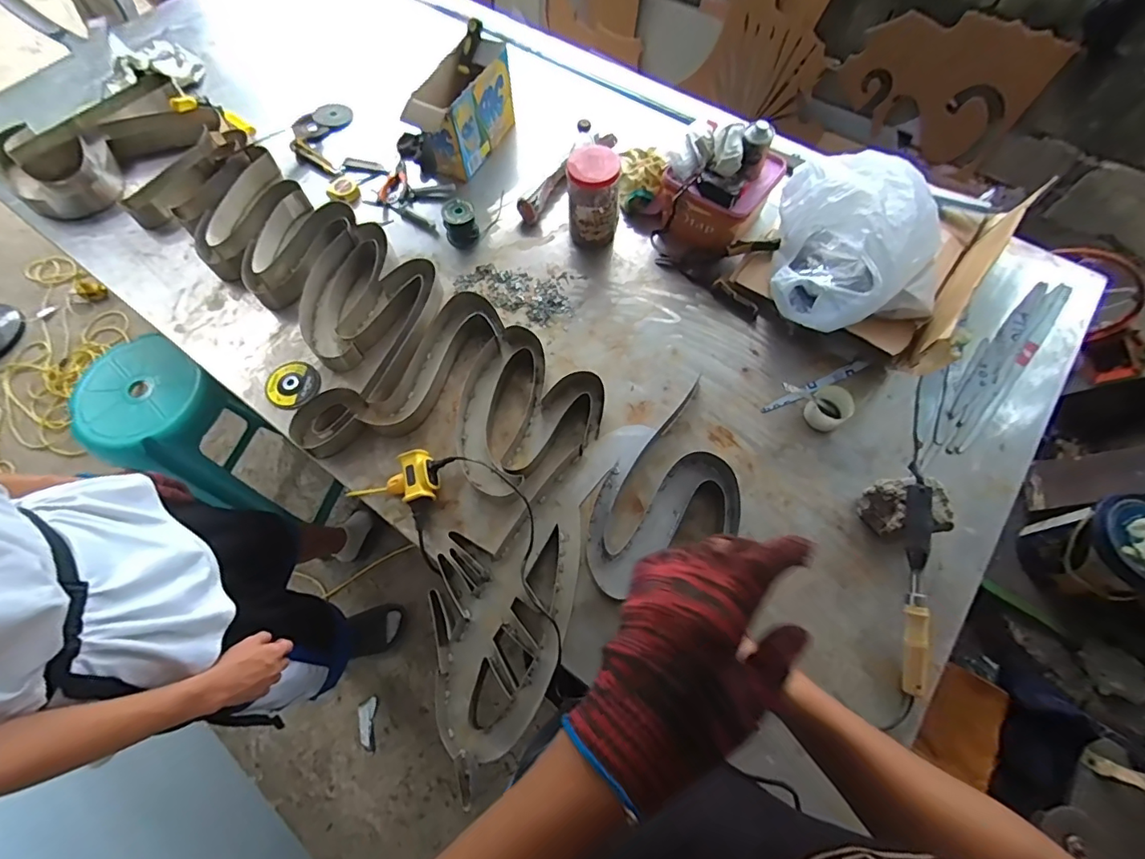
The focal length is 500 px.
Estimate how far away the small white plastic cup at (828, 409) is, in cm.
89.0
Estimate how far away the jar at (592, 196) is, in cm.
102.0
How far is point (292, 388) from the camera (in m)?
0.94
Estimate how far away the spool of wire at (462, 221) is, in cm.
106.1
